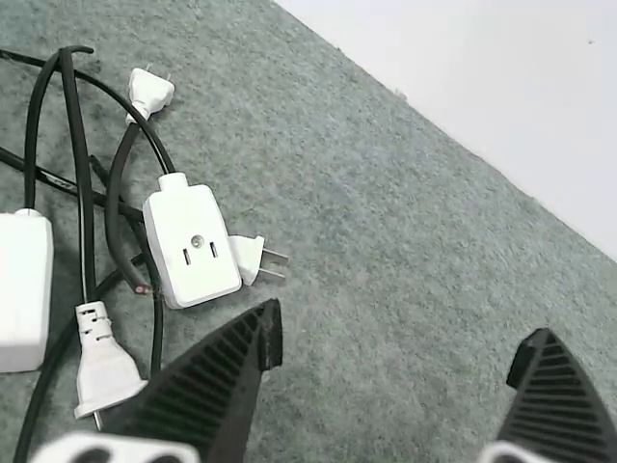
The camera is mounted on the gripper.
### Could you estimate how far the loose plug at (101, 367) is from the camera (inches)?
6.3

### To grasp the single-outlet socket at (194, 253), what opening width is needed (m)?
0.034

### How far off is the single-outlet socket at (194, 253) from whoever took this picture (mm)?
199

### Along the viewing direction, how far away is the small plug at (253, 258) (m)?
0.220

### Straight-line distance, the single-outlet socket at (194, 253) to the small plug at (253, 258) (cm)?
3.2

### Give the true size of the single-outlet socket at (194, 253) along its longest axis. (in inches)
2.4

